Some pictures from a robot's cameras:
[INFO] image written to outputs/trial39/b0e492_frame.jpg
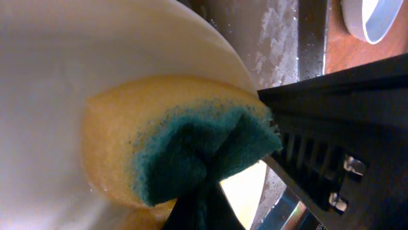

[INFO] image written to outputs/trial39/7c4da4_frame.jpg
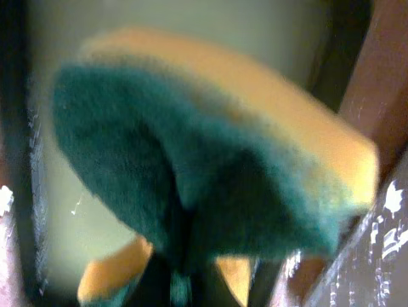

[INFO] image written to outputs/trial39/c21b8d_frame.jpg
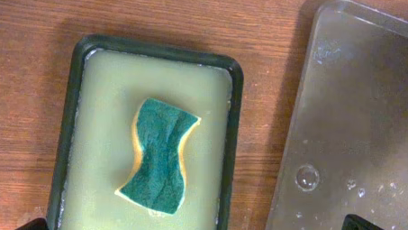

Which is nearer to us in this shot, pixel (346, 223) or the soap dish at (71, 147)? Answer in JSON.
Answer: {"value": "pixel (346, 223)"}
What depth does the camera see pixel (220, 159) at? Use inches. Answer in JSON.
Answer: {"value_in": 14.0}
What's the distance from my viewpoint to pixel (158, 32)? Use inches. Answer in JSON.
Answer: {"value_in": 14.8}
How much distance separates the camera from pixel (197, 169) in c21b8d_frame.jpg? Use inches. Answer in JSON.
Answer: {"value_in": 13.7}
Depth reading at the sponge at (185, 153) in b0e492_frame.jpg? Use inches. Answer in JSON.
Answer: {"value_in": 3.2}
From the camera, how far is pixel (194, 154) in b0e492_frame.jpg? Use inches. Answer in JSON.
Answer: {"value_in": 3.3}
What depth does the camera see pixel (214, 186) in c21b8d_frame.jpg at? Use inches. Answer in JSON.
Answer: {"value_in": 13.8}
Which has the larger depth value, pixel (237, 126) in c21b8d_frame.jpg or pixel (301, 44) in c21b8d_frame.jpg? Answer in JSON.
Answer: {"value": "pixel (301, 44) in c21b8d_frame.jpg"}
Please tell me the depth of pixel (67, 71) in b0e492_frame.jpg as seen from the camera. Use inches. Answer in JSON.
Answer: {"value_in": 2.7}
